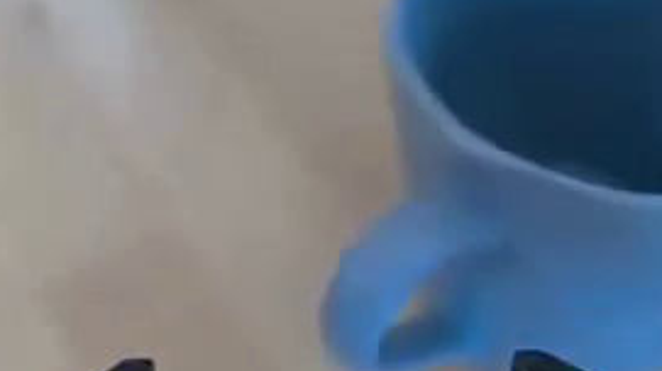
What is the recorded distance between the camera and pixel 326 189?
24.6 centimetres

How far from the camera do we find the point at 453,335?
0.166m

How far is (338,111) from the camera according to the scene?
267 millimetres

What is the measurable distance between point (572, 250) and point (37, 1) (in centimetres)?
26.1

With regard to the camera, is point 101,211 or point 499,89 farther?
point 101,211

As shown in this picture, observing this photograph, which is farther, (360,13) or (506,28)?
(360,13)

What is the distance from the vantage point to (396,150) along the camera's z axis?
10.01 inches

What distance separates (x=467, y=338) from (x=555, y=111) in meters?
0.075

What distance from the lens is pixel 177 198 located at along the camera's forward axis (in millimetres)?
249

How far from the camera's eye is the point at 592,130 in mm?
218

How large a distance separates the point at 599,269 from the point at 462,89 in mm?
65

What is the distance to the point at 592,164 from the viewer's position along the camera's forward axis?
22.7cm

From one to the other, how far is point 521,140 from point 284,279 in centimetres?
7.5

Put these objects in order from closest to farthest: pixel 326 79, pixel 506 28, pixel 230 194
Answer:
pixel 506 28 < pixel 230 194 < pixel 326 79

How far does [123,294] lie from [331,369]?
0.067 meters

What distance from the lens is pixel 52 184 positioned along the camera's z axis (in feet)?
0.849

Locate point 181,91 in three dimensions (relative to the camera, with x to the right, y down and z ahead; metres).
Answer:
(-0.052, -0.032, 0.279)

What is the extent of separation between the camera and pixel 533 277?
147 mm

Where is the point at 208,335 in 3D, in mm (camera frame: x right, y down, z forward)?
(-34, 42, 218)

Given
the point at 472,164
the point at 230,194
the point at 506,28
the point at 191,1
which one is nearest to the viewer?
the point at 472,164

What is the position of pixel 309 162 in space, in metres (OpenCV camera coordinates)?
(-0.007, -0.007, 0.253)

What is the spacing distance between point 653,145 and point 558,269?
0.084m

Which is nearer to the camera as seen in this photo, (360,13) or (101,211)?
(101,211)
